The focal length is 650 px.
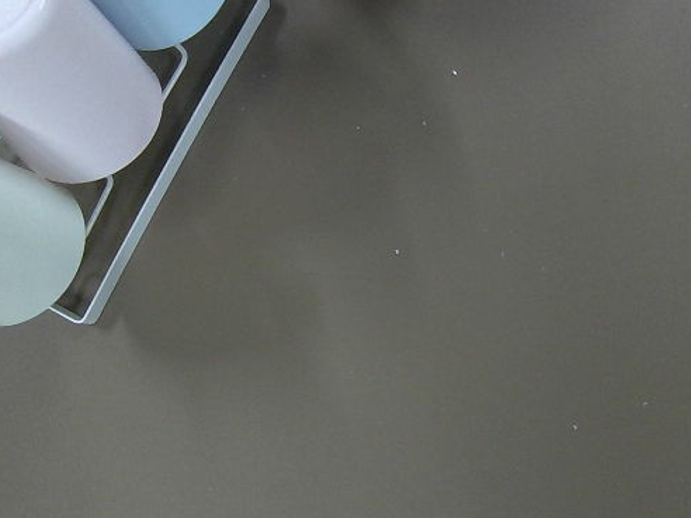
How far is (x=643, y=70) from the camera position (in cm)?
36.9

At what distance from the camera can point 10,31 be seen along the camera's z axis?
9.67 inches

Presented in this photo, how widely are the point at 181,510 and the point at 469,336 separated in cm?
19.2

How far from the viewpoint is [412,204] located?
37.7cm

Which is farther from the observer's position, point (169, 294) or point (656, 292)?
point (169, 294)

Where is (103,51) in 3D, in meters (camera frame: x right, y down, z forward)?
(-0.101, -0.087, 0.279)

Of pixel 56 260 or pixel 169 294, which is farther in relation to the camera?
pixel 169 294

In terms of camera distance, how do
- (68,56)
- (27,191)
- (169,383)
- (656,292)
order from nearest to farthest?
(68,56) < (27,191) < (656,292) < (169,383)

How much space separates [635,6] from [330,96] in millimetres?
182

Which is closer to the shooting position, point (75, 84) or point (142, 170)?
point (75, 84)

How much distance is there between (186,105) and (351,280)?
0.146m

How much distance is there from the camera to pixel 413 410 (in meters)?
0.361

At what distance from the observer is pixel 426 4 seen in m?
0.391

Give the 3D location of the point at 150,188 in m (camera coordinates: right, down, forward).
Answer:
(-0.117, -0.042, 0.398)

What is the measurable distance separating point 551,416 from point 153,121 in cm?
25.6

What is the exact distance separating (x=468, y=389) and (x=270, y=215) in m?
0.152

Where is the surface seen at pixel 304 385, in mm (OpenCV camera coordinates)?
(-24, 72, 371)

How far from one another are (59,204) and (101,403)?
13.8 centimetres

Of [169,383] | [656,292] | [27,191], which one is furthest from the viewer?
[169,383]

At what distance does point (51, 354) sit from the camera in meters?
0.395

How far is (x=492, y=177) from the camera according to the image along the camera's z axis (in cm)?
37.2

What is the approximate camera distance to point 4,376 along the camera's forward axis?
1.302 feet

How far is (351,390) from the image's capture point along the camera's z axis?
0.367 m
